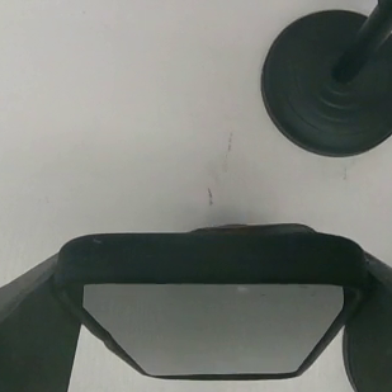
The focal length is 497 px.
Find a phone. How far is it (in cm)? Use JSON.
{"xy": [211, 327], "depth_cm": 13.4}
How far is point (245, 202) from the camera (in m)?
0.358
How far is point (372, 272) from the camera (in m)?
0.117
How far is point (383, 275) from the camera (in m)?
0.114
